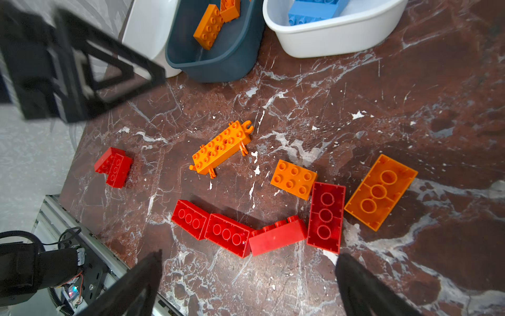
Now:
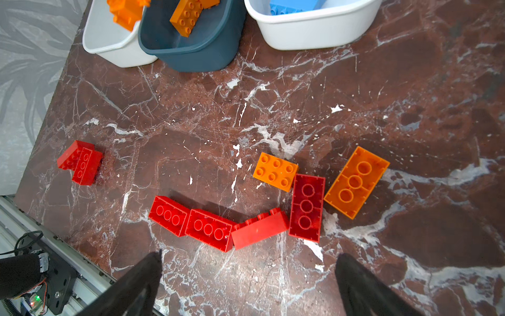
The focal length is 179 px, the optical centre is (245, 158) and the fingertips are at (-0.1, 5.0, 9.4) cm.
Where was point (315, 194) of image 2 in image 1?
[335, 203]
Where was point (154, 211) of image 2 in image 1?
[177, 214]
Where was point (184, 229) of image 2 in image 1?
[203, 233]
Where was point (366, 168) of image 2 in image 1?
[390, 178]
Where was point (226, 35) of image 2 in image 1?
[245, 46]
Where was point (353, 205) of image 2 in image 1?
[377, 216]
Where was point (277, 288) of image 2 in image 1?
[295, 298]
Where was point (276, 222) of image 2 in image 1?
[293, 230]
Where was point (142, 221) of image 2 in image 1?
[165, 223]
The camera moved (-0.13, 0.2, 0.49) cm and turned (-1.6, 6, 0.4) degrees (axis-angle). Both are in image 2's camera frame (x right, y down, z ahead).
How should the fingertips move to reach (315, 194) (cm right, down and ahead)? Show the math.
In image 1: (335, 203)
Lens distortion: small
With the camera's turn undone = (335, 203) rotated by (1.6, -6, -0.4) degrees = (312, 195)
Parallax in x = 312 - 315 = -3 px, too small to triangulate
Depth by eye ≈ 19.7 cm
Right of the camera ≈ 7.7 cm
Down from the camera ≈ 3.6 cm
From the fingertips = (right, down, depth) - fingertips = (7.7, 3.6, 19.7) - (-0.1, 5.0, 9.4) = (7.8, -1.4, 10.3) cm
Between the fingers? no
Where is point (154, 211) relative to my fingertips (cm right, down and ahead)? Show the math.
In image 1: (177, 214)
Lens distortion: small
With the camera's turn undone = (177, 214) rotated by (1.6, -6, -0.4) degrees = (156, 212)
Parallax in x = 156 - 154 = 2 px, too small to triangulate
Depth by eye ≈ 26.7 cm
Right of the camera ≈ -13.5 cm
Down from the camera ≈ 7.3 cm
From the fingertips = (right, down, depth) - fingertips = (-13.5, 7.3, 26.7) - (-0.1, 5.0, 9.4) = (-13.4, 2.3, 17.3) cm
Between the fingers? no
